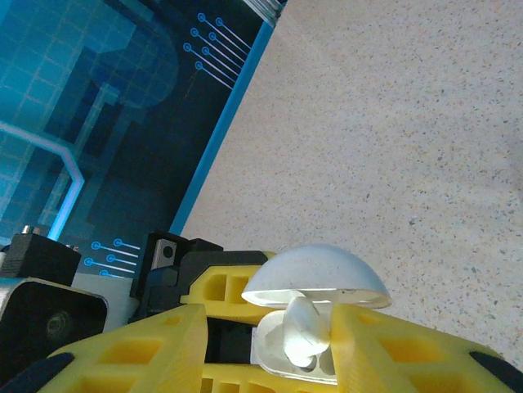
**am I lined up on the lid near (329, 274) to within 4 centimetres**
yep

